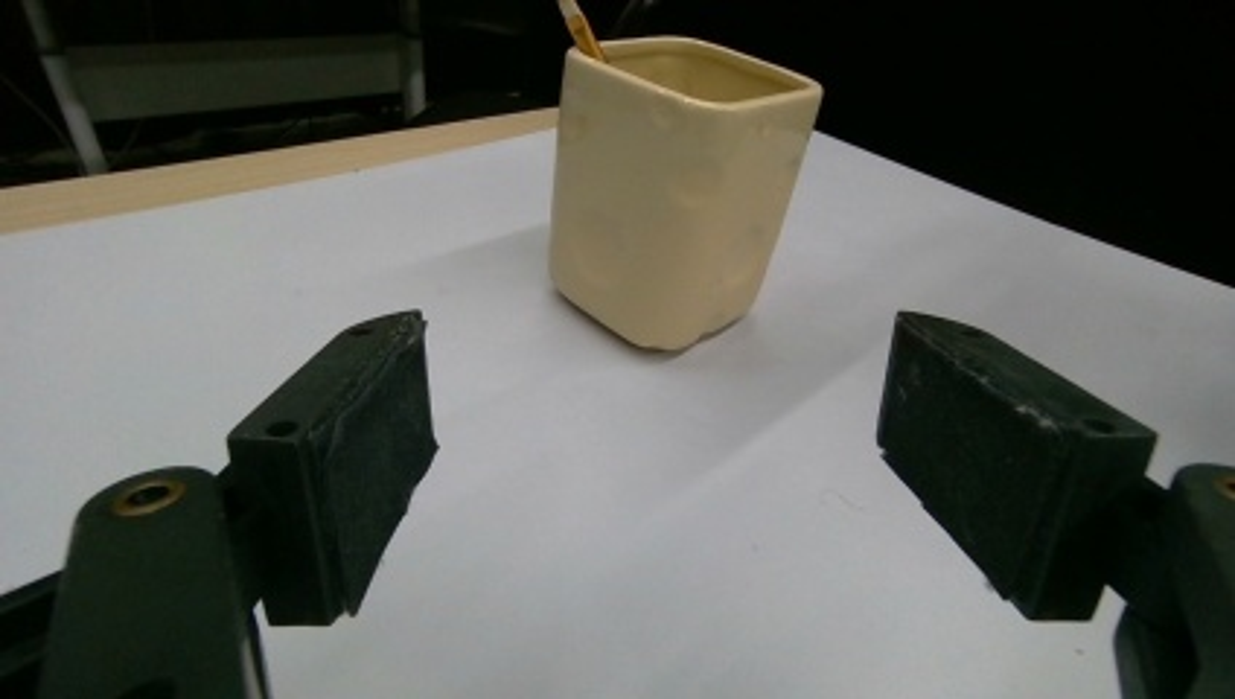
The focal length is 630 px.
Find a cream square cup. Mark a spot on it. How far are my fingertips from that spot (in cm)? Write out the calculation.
Where the fingertips would meet: at (673, 361), depth ≈ 11.2 cm
Cream square cup: at (683, 117), depth ≈ 21.2 cm
Forward = object depth − fingertip depth = 21.2 − 11.2 = 10.0 cm
Right of the fingertips ≈ 1.2 cm
Down from the fingertips ≈ -8.0 cm
Straight-line distance = √(forward² + right² + down²) = √(10.0² + 1.2² + (-8.0)²) = 12.9 cm
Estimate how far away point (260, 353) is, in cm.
24.9
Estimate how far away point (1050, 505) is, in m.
0.071
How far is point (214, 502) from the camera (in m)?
0.066
